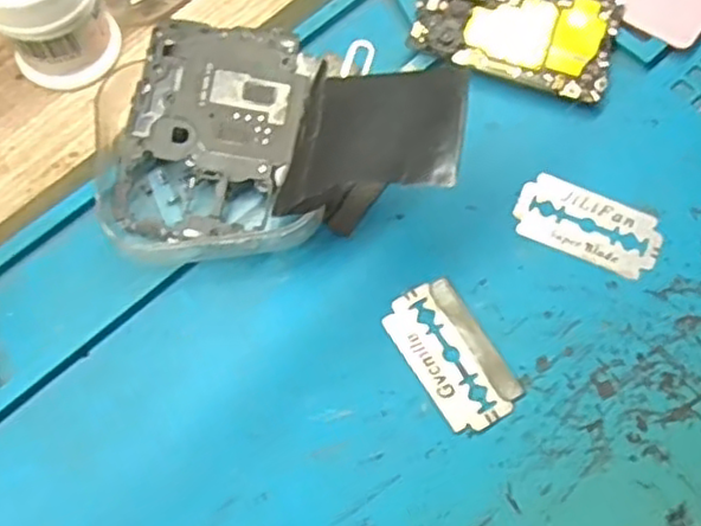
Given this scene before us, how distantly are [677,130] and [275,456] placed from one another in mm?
157

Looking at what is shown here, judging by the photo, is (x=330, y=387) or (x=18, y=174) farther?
(x=18, y=174)

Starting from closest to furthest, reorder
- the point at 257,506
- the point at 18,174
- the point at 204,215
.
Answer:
the point at 257,506 < the point at 204,215 < the point at 18,174

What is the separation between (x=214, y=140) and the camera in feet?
0.716

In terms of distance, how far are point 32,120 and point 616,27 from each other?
192 millimetres

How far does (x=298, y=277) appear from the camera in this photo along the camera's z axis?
21.8 cm

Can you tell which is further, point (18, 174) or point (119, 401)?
point (18, 174)

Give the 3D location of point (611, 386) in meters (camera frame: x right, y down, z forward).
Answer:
(0.071, 0.034, 0.206)

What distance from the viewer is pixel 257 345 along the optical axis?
0.690 ft

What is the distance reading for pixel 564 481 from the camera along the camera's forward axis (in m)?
0.196

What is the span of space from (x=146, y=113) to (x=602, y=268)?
139 millimetres

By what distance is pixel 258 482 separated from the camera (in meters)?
0.197

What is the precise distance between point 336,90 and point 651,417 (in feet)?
0.407

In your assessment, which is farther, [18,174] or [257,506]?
[18,174]

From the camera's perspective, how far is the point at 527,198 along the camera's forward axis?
0.744ft

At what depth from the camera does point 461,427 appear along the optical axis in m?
0.201

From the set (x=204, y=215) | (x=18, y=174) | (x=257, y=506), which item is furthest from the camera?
(x=18, y=174)

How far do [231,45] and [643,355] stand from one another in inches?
5.76

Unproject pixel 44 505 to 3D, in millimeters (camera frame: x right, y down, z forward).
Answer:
(-78, 62, 195)

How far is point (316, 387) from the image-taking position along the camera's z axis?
0.676ft

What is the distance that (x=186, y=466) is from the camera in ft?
0.649

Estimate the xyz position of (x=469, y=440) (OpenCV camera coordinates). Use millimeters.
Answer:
(32, 47, 200)

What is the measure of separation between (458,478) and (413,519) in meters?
0.016
